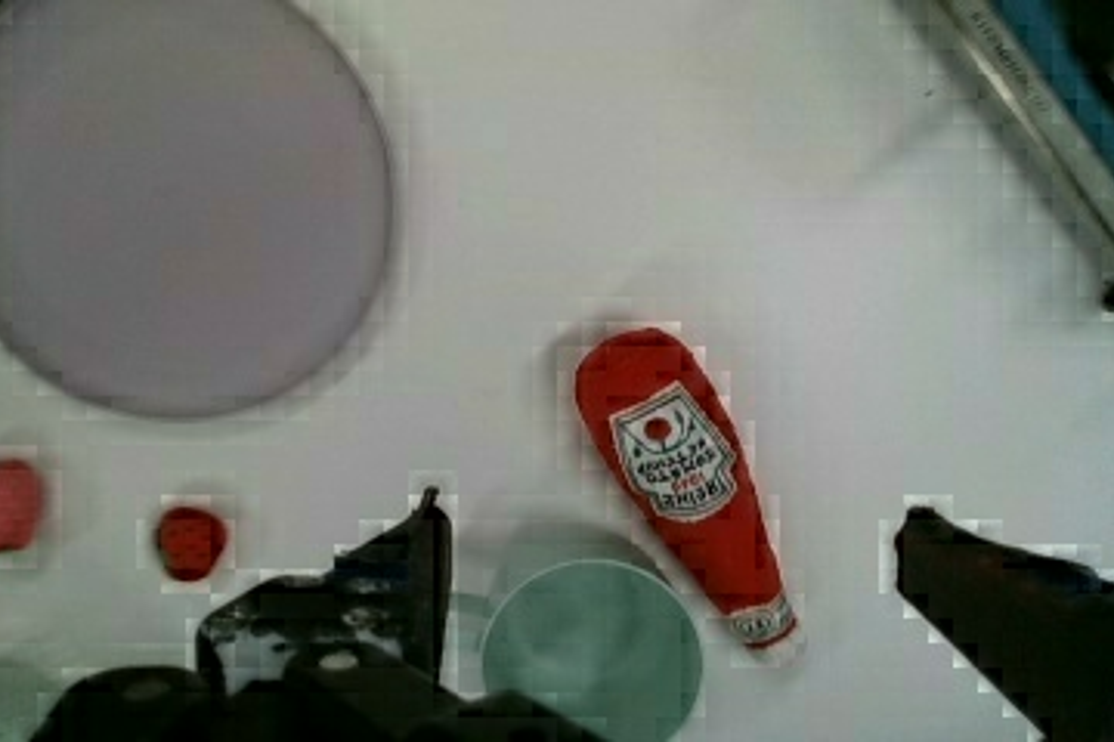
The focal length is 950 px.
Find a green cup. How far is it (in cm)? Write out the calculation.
Pixel: (592, 650)
Edges: (492, 588), (701, 674)
Size in pixels = √((701 - 492)² + (674 - 588)²) = 226 px
True size ≈ 11.9 cm
Distance = focal length · true size / size in pixels = 950 · 11.9 / 226 = 50.0 cm
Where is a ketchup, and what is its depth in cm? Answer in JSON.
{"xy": [685, 480], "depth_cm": 49.3}
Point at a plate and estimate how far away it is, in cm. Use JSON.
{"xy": [162, 199], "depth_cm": 50.5}
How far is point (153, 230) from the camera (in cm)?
50.7
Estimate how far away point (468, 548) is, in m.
0.534
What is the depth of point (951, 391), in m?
0.538
